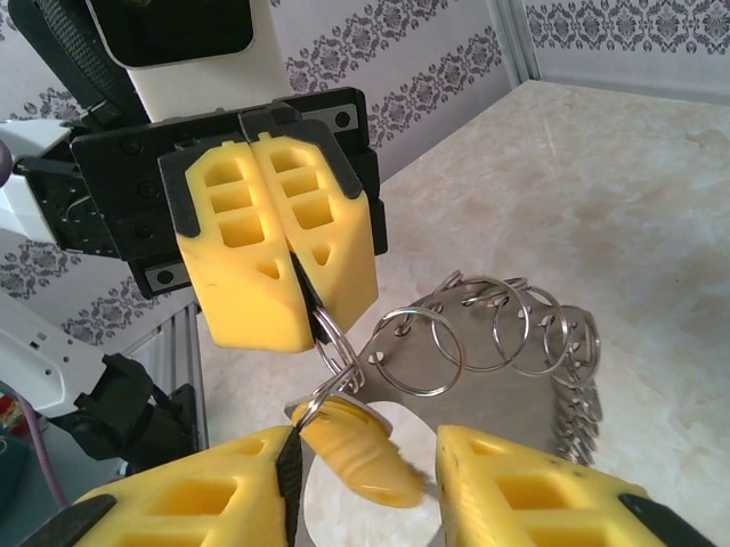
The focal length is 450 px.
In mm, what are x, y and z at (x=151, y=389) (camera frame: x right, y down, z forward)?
(-238, 124, 497)

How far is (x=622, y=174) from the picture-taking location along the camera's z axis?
0.503 metres

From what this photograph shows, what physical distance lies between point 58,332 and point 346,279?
0.429m

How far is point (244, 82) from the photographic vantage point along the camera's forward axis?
0.509ft

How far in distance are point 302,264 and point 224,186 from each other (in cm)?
3.6

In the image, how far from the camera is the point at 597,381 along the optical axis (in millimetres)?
354

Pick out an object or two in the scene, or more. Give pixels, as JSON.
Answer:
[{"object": "keyring", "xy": [554, 337]}, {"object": "key", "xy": [363, 455]}]

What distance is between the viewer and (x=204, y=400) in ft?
1.899

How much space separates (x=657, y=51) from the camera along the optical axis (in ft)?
1.886

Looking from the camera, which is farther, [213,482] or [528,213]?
[528,213]

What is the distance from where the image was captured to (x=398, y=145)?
80.1cm

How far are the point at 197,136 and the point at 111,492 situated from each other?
11.4cm

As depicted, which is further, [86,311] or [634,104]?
[86,311]

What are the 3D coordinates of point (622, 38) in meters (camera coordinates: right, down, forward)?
(0.353, -0.330, 0.609)

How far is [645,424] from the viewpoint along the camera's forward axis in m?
0.316

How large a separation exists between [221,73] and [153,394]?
1.554 ft

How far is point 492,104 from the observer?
0.833 metres
